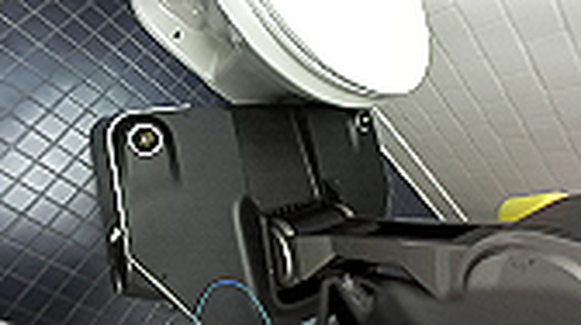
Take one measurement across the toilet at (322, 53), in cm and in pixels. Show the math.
True span ≈ 64.2 cm
Edges: (174, 53), (427, 53)
Apparent span = 427 − 174 = 253 px
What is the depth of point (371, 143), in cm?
83.5
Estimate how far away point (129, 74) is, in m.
0.799
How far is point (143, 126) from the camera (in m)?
0.527
